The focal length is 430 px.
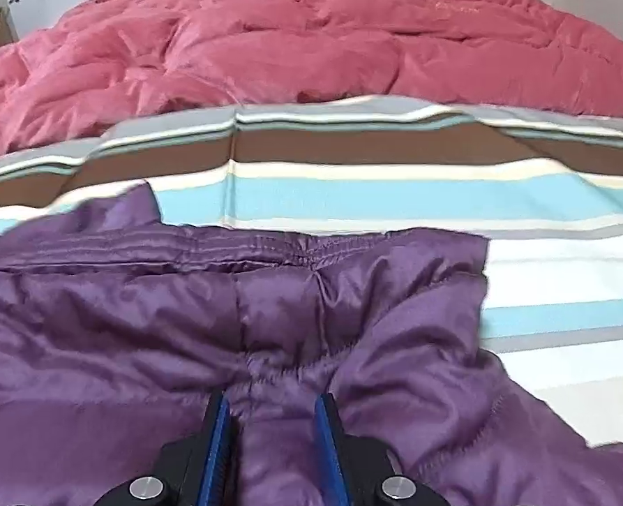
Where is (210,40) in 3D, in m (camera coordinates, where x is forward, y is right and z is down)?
(0.564, -0.139, -0.313)

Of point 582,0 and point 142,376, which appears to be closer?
point 142,376

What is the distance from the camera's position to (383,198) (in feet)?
0.798

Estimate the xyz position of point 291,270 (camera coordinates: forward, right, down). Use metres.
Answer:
(0.136, -0.006, 0.005)

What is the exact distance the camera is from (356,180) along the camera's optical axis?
25.6 cm

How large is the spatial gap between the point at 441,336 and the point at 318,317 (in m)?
0.037

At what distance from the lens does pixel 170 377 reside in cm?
11.8

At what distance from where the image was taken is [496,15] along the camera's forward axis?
72.5 cm

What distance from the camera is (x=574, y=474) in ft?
0.295

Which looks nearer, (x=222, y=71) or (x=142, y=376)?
(x=142, y=376)

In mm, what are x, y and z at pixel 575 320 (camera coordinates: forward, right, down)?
(175, 126, 28)

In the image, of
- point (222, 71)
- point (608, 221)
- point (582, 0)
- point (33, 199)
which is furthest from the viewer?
point (582, 0)

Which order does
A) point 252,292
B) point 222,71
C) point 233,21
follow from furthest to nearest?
point 233,21 > point 222,71 > point 252,292

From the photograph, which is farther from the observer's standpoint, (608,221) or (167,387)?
(608,221)

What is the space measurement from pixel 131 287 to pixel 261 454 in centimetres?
6.6

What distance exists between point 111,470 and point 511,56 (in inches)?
28.05

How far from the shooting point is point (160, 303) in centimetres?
12.4

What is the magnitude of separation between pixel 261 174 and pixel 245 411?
17.5 cm

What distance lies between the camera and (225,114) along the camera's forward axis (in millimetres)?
332

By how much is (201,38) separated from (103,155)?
0.372 metres

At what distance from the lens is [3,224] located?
24.8 centimetres

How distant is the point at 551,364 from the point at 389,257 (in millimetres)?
90

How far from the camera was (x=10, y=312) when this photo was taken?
4.70 inches
